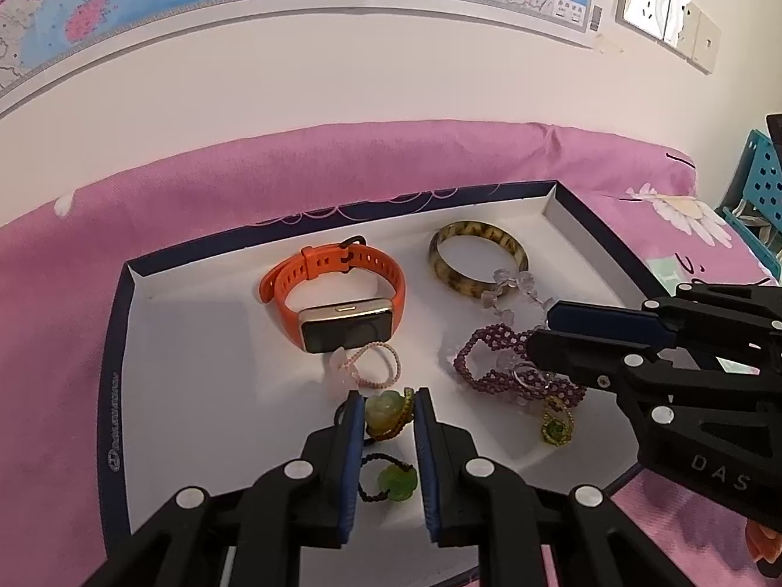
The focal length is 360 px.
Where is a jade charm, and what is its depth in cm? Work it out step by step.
Location: (384, 411)
Opposite edges: (389, 389), (389, 439)
Size in pixels = 439 - 389 = 50 px
Physical size ≈ 1.8 cm
Distance from the camera = focal length * physical size / size in pixels = 360 * 1.8 / 50 = 13.0 cm
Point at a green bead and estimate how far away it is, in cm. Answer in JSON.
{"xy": [397, 481], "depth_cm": 12.4}
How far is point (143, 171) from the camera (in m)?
0.209
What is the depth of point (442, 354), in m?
0.171
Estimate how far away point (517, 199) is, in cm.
23.8
